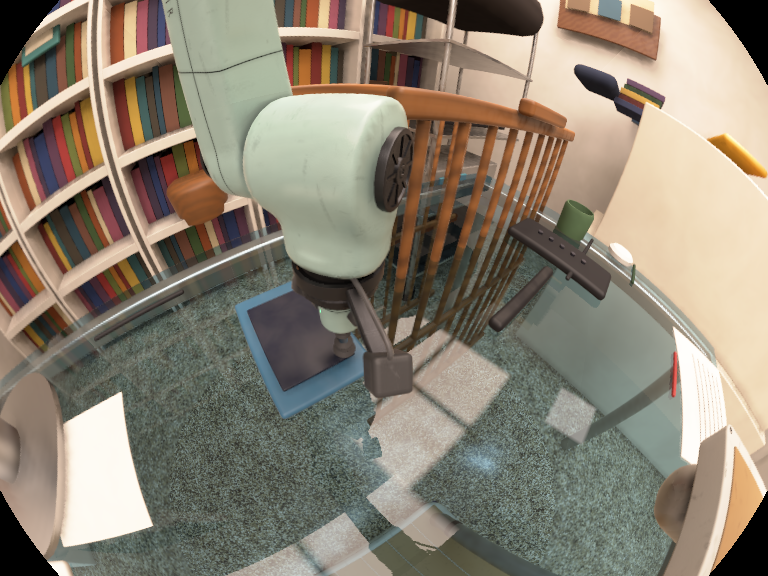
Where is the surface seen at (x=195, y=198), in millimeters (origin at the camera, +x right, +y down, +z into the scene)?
(-853, -405, 921)

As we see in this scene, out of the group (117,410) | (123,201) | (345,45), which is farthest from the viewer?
(345,45)

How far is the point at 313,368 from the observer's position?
0.264 m

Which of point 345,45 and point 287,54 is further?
point 345,45

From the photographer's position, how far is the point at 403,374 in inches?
5.47

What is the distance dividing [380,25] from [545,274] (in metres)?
1.684

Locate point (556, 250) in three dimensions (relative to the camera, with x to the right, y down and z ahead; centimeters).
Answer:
(36.6, -8.0, 46.8)

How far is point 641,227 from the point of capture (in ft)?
2.001

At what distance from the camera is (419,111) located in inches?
8.52

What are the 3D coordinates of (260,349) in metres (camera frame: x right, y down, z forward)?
(-0.144, 0.072, 0.276)

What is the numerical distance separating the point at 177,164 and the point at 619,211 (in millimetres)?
1931

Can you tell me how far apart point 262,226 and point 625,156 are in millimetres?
2364

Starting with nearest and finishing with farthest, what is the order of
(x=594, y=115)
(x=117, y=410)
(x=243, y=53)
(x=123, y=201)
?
(x=243, y=53)
(x=117, y=410)
(x=123, y=201)
(x=594, y=115)

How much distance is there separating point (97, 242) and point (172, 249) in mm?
477

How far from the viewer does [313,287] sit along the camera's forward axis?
167 millimetres

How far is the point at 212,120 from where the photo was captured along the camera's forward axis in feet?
0.341

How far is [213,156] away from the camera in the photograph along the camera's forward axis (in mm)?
126

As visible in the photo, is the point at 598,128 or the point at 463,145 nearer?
the point at 463,145

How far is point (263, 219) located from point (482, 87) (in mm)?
2018

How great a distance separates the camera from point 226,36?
6.9 centimetres

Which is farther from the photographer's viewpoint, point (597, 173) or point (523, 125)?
point (597, 173)

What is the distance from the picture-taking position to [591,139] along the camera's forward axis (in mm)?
1200

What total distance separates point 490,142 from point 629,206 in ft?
2.625
